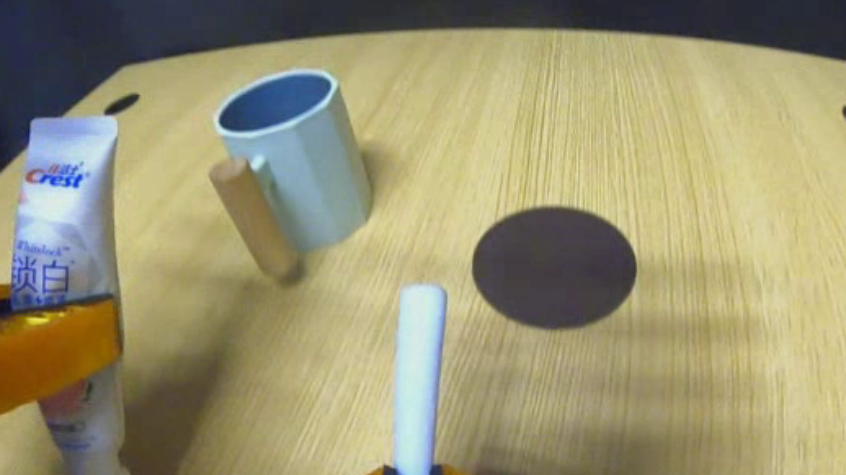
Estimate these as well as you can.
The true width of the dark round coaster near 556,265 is 0.084 m.
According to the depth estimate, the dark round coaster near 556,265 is 0.260 m from the camera.
